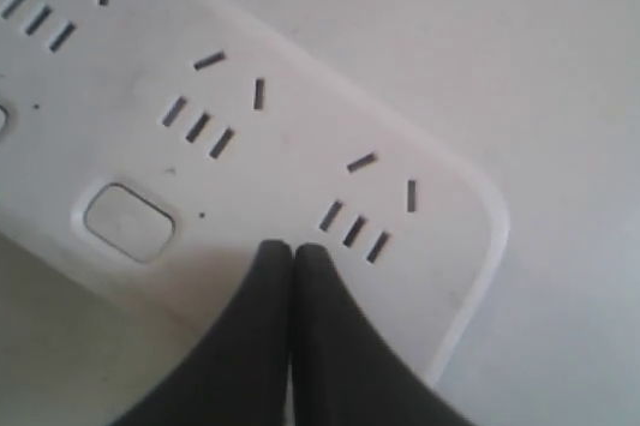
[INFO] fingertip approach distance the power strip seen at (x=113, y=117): 0.7 inches
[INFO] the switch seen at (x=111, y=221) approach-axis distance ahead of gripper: 0.3 inches
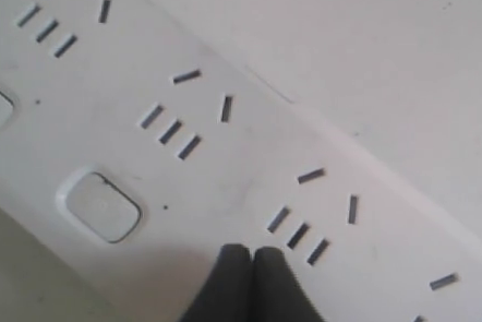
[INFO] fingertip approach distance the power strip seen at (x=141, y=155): 0.8 inches
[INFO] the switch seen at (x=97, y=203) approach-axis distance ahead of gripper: 0.5 inches
